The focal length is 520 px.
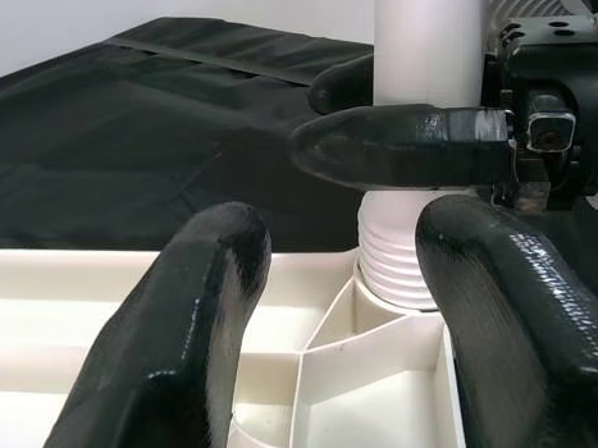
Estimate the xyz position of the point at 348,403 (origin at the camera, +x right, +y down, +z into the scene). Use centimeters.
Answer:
(1.9, 6.8, 20.1)

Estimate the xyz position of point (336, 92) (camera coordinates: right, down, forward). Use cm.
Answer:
(1.6, -5.6, 21.7)

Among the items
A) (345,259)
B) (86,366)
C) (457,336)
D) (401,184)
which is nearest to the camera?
(86,366)

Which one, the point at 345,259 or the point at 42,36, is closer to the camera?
the point at 345,259

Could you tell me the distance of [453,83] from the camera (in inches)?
6.52

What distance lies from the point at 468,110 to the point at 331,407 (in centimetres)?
12.0

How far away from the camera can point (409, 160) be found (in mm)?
159

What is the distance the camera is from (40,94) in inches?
19.76

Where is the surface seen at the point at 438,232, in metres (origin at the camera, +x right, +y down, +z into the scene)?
(0.024, 0.001, 0.091)

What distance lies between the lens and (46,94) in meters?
0.502

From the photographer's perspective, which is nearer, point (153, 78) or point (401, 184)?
point (401, 184)

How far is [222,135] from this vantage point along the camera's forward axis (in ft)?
1.357

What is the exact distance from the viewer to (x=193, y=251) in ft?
0.249

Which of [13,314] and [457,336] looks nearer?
[457,336]

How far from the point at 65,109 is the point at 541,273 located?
493 mm

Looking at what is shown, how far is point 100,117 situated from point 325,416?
36.1 cm

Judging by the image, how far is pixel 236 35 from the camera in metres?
0.609

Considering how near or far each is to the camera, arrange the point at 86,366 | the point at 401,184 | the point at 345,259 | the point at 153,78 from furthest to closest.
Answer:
the point at 153,78 > the point at 345,259 > the point at 401,184 > the point at 86,366

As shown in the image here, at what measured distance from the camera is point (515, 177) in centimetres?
15.7

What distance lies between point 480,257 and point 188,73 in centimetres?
49.6

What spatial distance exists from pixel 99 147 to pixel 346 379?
0.983ft

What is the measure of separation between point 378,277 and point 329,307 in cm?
3.5

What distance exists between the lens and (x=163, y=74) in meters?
0.525
